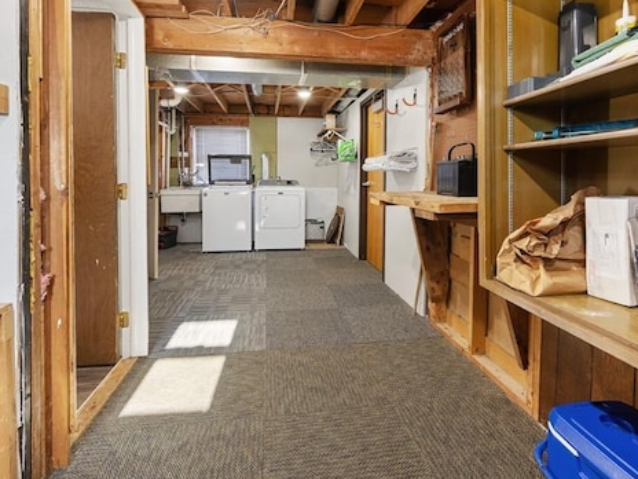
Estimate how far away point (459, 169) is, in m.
1.84
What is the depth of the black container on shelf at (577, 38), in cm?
118.0
